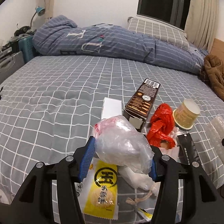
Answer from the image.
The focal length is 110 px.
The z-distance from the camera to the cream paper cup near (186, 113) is two hundred forty-five millimetres.
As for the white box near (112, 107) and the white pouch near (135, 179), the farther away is the white box.
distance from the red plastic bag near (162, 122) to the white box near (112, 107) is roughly one hundred twenty-three millimetres
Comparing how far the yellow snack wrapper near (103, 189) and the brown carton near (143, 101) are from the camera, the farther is the brown carton.
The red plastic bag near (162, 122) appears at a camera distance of two hundred twenty-six millimetres.
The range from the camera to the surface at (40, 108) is two hundred seventy-five millimetres.
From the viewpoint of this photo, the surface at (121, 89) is three hundred ninety-one millimetres away.
